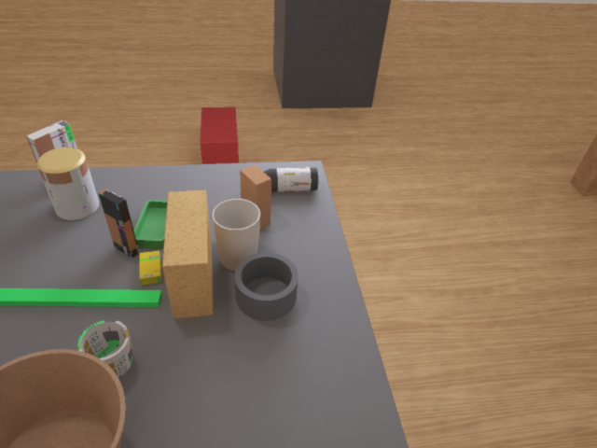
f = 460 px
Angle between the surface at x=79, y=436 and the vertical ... 90°
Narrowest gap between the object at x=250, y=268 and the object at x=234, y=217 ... 13 mm
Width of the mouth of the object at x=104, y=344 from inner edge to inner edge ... 54 mm
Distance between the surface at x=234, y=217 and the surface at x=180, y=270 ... 173 mm
